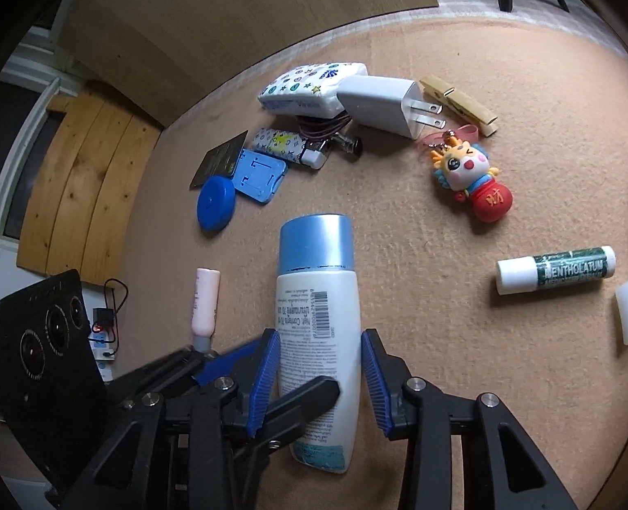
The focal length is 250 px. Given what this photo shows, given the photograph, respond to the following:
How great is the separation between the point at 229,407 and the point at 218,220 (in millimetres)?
164

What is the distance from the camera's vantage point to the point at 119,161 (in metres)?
0.400

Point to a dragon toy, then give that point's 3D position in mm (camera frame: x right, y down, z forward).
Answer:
(473, 175), at (75, -39, 98)

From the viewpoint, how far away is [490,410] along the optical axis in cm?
5.4

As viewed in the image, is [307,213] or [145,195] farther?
[145,195]

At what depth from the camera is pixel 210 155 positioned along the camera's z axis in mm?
260

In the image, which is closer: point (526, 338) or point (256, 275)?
point (526, 338)

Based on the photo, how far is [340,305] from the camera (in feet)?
0.370

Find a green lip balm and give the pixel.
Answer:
[555,269]

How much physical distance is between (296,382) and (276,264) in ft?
0.273

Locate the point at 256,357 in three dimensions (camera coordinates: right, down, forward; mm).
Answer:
(-24, 42, 95)

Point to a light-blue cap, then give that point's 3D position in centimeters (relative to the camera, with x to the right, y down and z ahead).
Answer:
[316,243], at (0.1, -0.5, 12.1)

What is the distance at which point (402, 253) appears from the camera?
0.126 m

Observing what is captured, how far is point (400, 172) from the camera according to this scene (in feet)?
0.446

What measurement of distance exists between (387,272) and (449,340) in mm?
48

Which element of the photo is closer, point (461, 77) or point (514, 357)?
point (514, 357)

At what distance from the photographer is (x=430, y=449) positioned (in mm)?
44

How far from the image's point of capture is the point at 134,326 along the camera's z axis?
1.004 ft

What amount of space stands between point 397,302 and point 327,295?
38mm

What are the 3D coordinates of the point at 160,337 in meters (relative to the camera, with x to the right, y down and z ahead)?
(-0.182, 0.095, 0.247)
